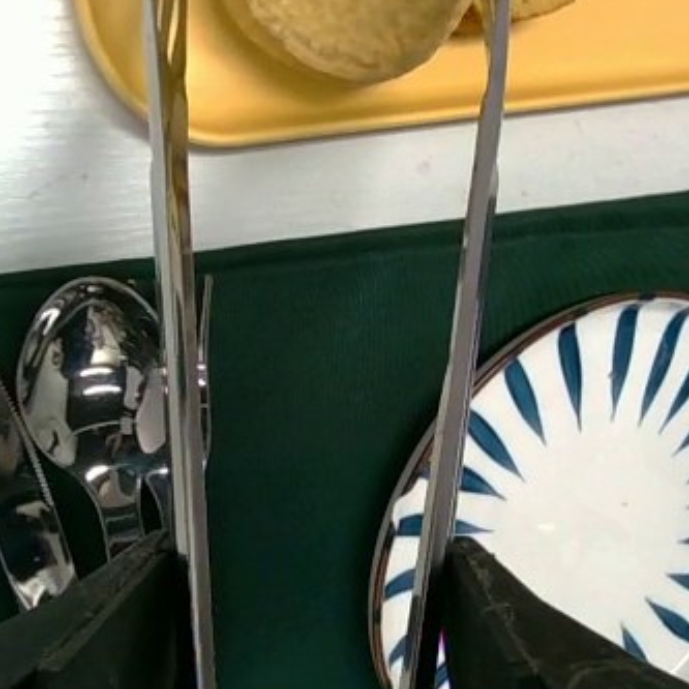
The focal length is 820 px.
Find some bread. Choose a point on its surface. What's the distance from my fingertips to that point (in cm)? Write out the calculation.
Where the fingertips would meet: pixel (310, 552), depth ≈ 14.9 cm
Bread: pixel (363, 19), depth ≈ 19.0 cm
Forward = object depth - fingertip depth = 19.0 - 14.9 = 4.1 cm
Right of the fingertips ≈ 1.1 cm
Down from the fingertips ≈ -12.0 cm
Distance = sqrt(forward^2 + right^2 + down^2) = sqrt(4.1^2 + 1.1^2 + (-12.0)^2) = 12.7 cm
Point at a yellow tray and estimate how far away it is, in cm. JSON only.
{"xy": [661, 23], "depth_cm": 27.1}
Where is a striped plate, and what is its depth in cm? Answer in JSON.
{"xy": [630, 468], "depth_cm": 31.9}
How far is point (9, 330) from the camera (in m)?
0.202
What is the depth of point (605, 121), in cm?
27.8
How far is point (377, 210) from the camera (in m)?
0.253
